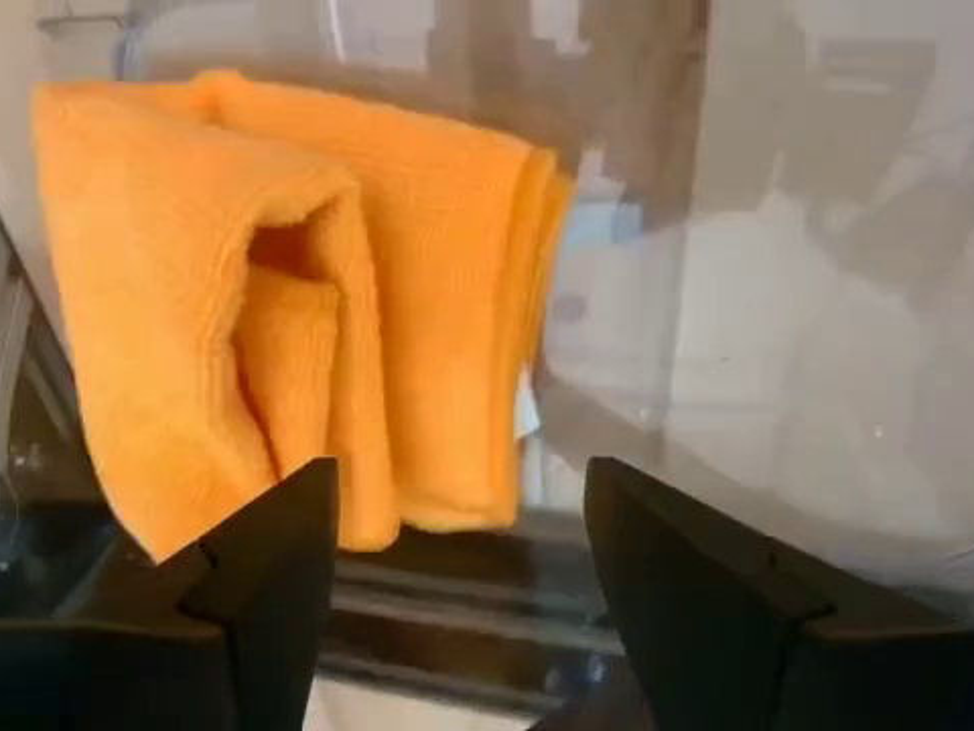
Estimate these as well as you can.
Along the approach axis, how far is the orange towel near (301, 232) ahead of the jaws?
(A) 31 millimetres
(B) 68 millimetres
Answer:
A
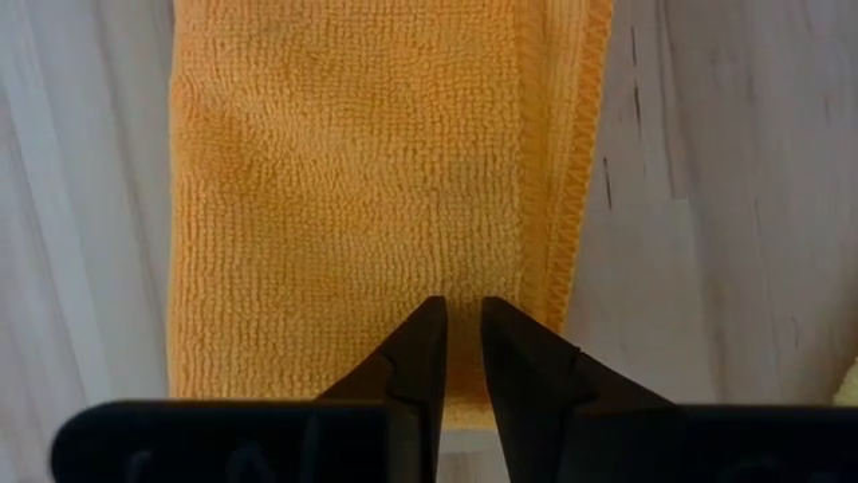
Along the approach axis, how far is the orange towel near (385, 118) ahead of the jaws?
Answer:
15 millimetres.
